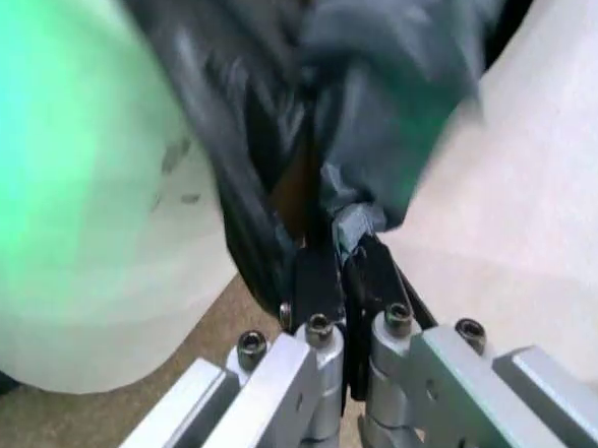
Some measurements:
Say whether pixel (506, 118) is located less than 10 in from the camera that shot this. Nope.
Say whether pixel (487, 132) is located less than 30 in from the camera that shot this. Yep.
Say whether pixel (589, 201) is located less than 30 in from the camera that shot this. Yep.
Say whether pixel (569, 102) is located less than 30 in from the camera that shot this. Yep.
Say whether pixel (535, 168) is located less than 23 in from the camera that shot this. Yep.
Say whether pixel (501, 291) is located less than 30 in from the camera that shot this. Yep.
